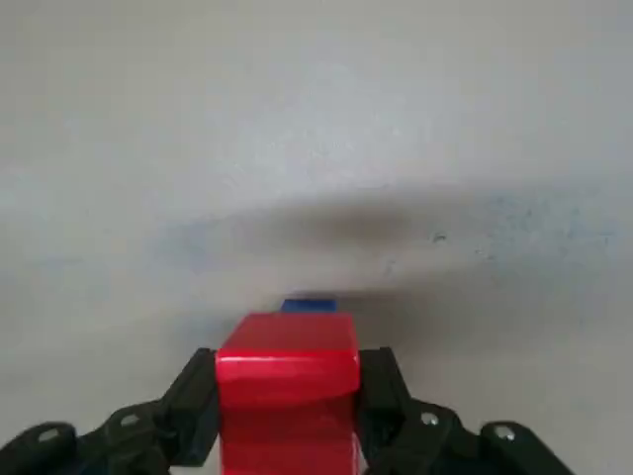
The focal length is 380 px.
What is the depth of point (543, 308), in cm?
22.5
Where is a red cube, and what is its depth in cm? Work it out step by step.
Location: (287, 366)
Endpoints: (220, 393), (354, 393)
Span in the image = 354 − 220 = 134 px
Real span ≈ 4.3 cm
Distance from the camera = focal length × real span ÷ span in the image = 380 × 4.3 ÷ 134 = 12.2 cm
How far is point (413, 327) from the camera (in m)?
0.231
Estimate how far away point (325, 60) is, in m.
0.215
